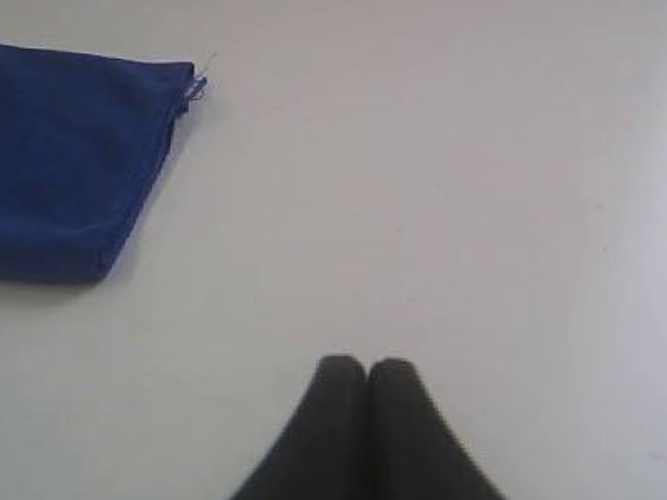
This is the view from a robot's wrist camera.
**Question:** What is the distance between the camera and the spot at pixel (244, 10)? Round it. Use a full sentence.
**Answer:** The spot at pixel (244, 10) has a depth from the camera of 57 centimeters.

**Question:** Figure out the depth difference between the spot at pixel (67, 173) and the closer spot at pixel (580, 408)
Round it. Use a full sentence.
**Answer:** The spot at pixel (67, 173) is more remote from the camera than the spot at pixel (580, 408) by 8 centimeters.

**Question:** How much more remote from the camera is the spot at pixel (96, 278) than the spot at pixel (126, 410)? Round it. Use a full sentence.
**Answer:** The depth gap between the spot at pixel (126, 410) and the farther spot at pixel (96, 278) is 5 centimeters.

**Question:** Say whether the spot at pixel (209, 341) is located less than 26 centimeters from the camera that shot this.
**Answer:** No.

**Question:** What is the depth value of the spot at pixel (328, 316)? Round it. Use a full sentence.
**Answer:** The camera sees the spot at pixel (328, 316) at a depth of 35 centimeters.

